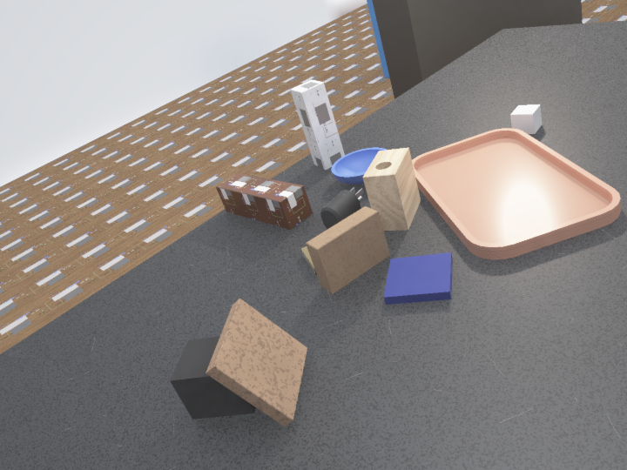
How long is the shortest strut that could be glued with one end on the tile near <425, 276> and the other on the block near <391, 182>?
roughly 0.07 m
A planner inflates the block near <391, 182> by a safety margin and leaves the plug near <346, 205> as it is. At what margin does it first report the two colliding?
roughly 0.03 m
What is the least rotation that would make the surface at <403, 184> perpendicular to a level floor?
roughly 0°
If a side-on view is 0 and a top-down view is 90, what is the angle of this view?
roughly 29°
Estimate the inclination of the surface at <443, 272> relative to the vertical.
roughly 90°
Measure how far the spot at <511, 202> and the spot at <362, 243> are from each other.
roughly 0.18 m
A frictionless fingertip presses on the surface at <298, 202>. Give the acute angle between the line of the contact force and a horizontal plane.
roughly 0°
